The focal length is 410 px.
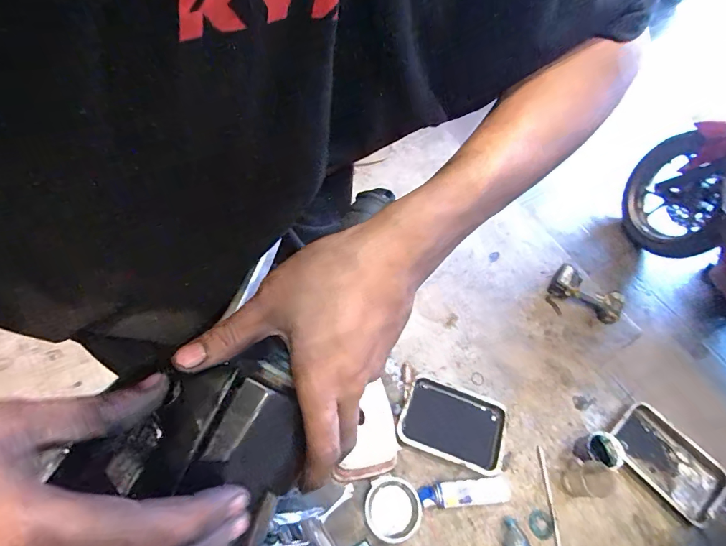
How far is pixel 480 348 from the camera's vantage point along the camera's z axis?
55.98 inches

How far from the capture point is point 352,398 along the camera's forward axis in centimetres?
22.7

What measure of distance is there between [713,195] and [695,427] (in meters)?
0.72

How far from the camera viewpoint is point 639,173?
165.9cm

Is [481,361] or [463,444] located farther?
[481,361]

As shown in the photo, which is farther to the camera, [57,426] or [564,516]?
[564,516]

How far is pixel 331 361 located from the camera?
21.4 cm

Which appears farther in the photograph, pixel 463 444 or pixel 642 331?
pixel 642 331

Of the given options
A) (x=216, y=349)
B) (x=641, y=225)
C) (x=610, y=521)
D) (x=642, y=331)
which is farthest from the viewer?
(x=641, y=225)

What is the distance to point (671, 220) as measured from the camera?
4.983 ft

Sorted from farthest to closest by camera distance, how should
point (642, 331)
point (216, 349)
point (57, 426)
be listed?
point (642, 331)
point (216, 349)
point (57, 426)

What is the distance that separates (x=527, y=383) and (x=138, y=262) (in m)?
1.30

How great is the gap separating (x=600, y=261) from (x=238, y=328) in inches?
67.17

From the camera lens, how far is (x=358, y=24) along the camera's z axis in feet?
0.77

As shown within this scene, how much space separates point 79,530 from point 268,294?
0.388 feet

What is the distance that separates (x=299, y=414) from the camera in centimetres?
22.1

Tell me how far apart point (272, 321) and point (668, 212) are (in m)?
1.78

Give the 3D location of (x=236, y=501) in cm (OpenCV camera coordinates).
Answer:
(-5.2, 9.5, 17.0)

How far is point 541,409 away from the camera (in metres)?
1.30

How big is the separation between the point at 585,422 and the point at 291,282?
1403 mm

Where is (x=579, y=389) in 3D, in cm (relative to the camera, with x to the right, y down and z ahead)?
(69.8, 37.6, 132.2)

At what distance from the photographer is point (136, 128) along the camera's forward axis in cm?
31.1

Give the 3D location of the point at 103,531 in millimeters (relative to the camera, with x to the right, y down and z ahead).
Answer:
(-87, 87, 137)
